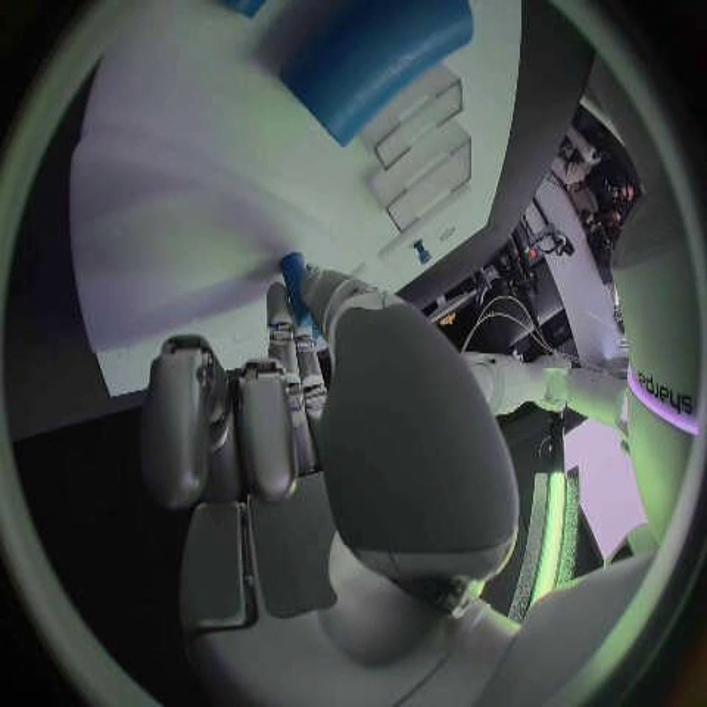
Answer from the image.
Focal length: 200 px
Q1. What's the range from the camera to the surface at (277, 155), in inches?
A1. 2.8 in or so.

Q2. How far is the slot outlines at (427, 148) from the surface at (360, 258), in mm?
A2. It comes to 110 mm.

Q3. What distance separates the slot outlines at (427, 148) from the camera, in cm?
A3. 8.5 cm.

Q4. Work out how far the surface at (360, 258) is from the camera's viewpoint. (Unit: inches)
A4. Somewhere near 7.4 in.

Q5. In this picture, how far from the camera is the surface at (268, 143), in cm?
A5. It's roughly 6.4 cm from the lens.

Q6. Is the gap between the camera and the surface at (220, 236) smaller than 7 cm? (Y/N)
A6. N

